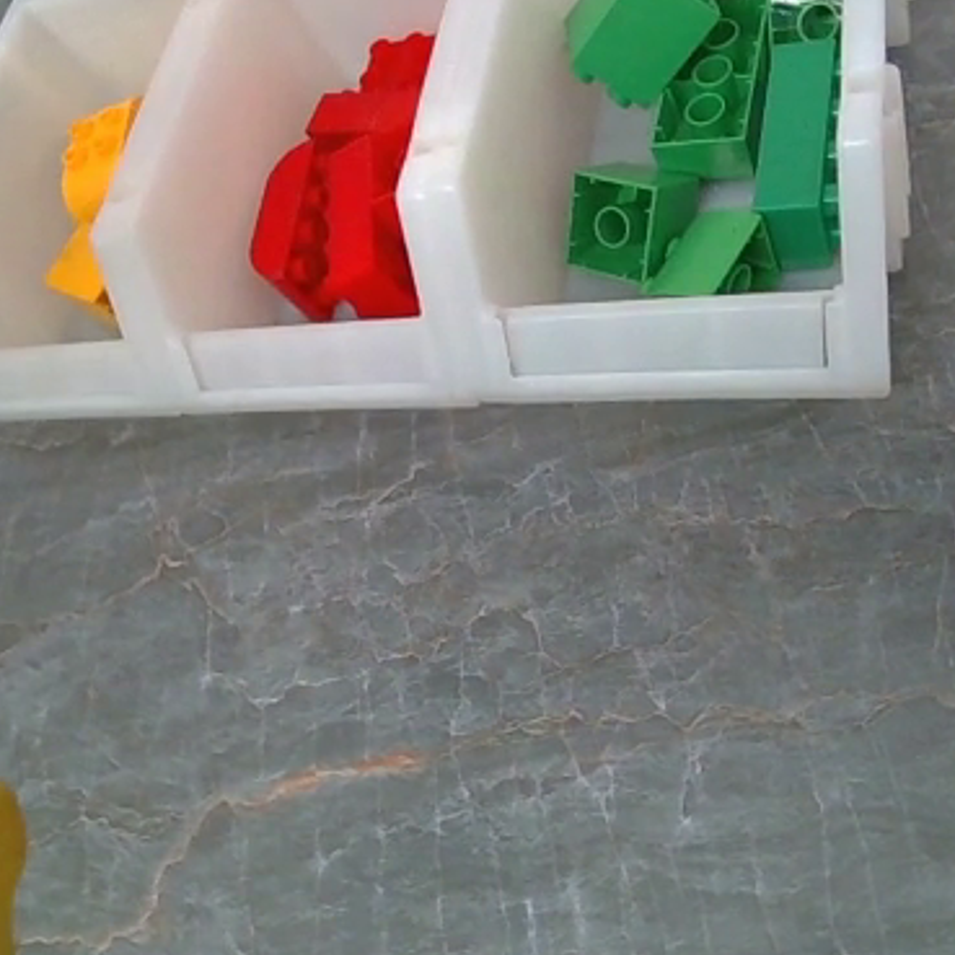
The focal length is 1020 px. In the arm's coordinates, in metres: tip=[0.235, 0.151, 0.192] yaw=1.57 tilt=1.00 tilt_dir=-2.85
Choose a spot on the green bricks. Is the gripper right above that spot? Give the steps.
Green bricks: pixel (718, 128)
Spot straight below the gripper: (846, 925)
Error right in the picture ≈ -0.003 m
Error up in the picture ≈ 0.228 m
Picture right, in the arm's axes = (cos(yaw), sin(yaw)) = (cos(1.57), sin(1.57)) = (0.001, 1.000)
Picture up, in the arm's axes = (-sin(yaw), cos(yaw)) = (-1.000, 0.001)
Move = error right · picture right + error up · picture up = -0.003 · (0.001, 1.000) + 0.228 · (-1.000, 0.001) = (-0.228, -0.003) m
New position = tip + move = (0.235, 0.151) + (-0.228, -0.003) = (0.007, 0.148) m
Length of the move = √((-0.228)² + (-0.003)²) = 0.228 m
Lined up (within 0.02 m)? 0.228 ≥ 0.02, so no
